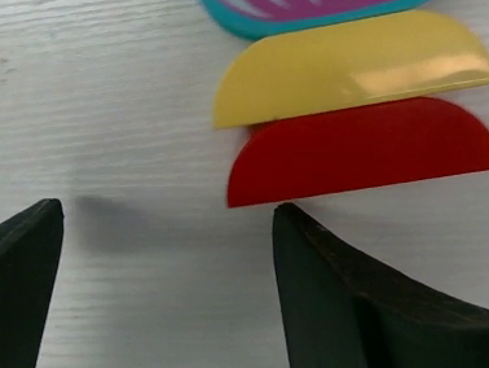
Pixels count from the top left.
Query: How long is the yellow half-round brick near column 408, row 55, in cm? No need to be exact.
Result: 6
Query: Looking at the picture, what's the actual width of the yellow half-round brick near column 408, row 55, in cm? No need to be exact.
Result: 2
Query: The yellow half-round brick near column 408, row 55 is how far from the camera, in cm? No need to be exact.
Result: 11
